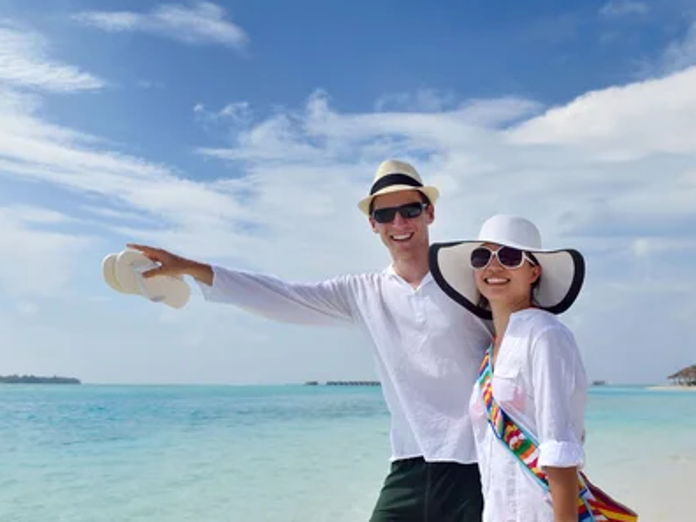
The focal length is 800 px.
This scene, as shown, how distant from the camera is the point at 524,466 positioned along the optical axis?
1976 mm

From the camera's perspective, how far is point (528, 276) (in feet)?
7.11

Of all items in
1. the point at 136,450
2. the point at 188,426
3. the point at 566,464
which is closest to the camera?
the point at 566,464

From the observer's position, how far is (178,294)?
8.95 ft

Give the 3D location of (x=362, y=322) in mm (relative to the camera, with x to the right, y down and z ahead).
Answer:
(50, 211, 2729)

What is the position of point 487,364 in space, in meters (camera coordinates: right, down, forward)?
(0.38, 0.28, 2.21)

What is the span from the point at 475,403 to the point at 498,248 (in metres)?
0.43

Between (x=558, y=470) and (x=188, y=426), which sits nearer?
(x=558, y=470)

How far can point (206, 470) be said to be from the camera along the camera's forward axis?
1142cm

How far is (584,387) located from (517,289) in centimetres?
33

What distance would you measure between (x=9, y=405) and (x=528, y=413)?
44.0 meters

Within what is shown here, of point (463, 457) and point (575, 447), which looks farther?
point (463, 457)

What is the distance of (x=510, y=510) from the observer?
2.00 m

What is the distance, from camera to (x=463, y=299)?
2340 mm

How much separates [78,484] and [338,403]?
3811 cm

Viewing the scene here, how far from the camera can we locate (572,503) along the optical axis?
6.18 feet

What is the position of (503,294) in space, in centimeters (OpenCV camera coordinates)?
(41, 9, 218)

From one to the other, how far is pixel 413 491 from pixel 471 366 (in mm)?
446

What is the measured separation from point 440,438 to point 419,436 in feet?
0.24

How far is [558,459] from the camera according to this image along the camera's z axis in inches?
72.9

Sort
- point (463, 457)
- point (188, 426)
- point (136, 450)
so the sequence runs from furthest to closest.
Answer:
point (188, 426), point (136, 450), point (463, 457)

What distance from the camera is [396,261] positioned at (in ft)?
8.73

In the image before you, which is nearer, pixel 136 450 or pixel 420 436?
pixel 420 436
